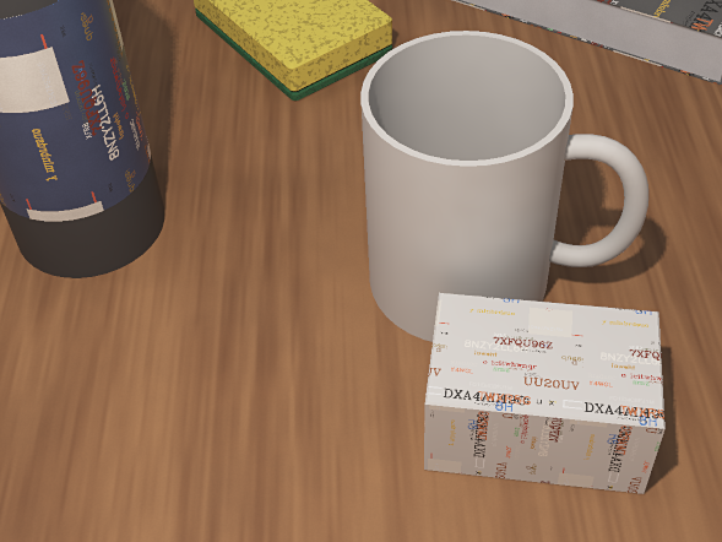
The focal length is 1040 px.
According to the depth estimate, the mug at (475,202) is 40.4 centimetres from the camera.
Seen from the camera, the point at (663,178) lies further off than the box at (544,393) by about 14.4 centimetres.
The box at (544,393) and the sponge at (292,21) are 29.8 centimetres apart.
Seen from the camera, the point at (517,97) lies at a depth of 45.6 centimetres.
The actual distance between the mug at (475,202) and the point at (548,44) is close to 24.6 centimetres.
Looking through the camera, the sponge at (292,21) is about 59.8 centimetres away.
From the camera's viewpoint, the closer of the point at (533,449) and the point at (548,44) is the point at (533,449).
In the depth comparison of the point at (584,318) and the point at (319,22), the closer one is the point at (584,318).
